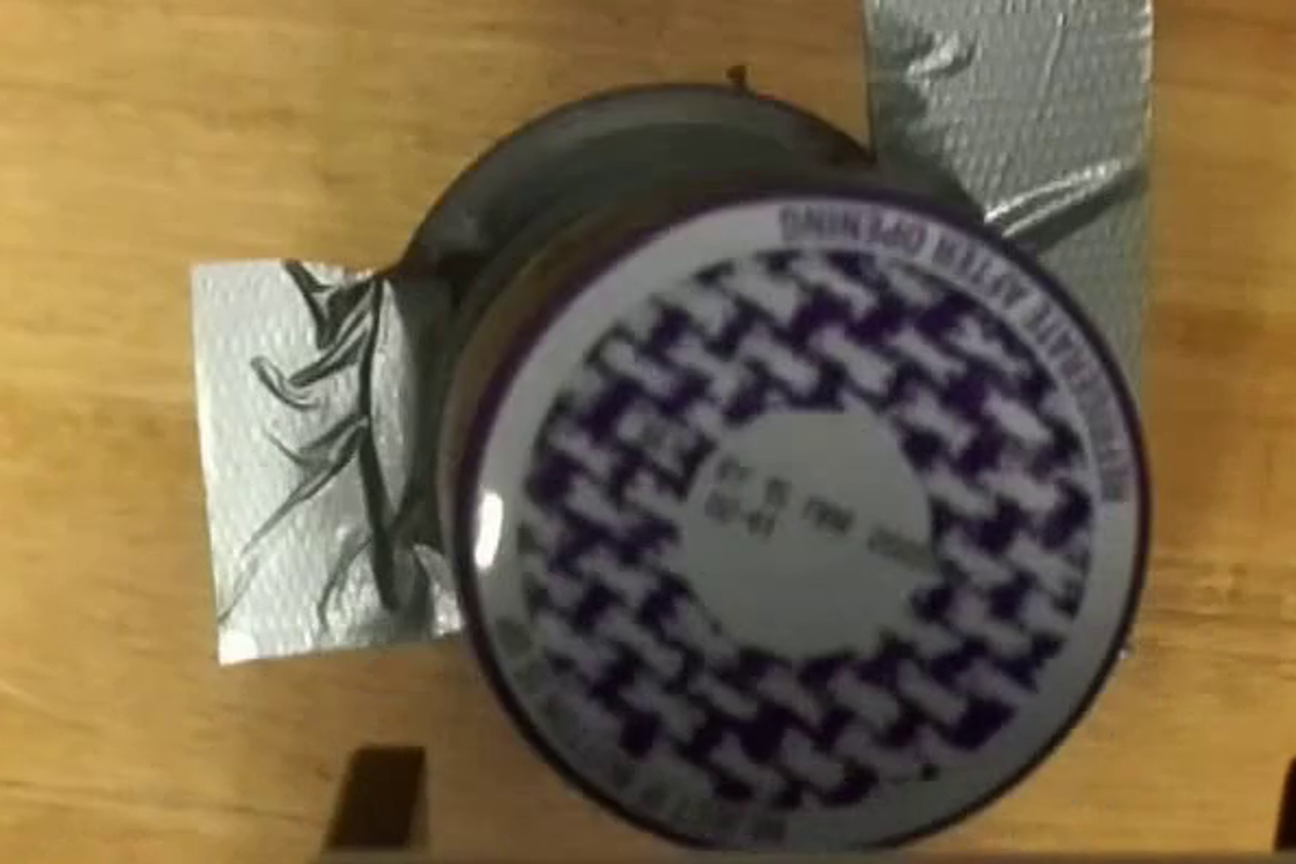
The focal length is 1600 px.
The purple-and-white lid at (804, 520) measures 2.4 in across.
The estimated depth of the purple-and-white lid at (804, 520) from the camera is 5.7 in.
